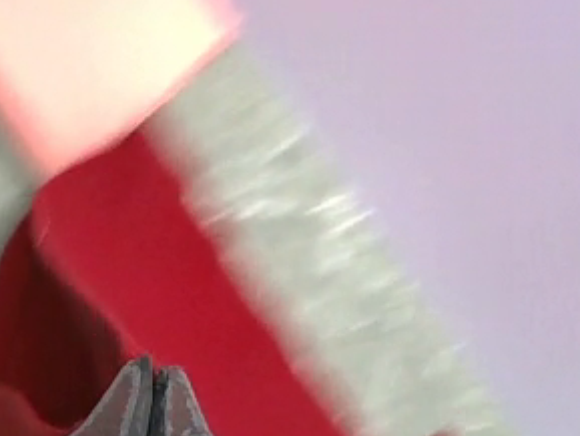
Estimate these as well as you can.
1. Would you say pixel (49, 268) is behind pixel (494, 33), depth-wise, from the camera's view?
Nope
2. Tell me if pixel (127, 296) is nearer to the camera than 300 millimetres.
Nope
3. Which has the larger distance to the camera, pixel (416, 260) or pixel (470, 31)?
Pixel (416, 260)
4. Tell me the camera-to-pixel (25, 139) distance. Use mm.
462 millimetres
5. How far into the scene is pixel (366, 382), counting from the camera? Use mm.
693 millimetres
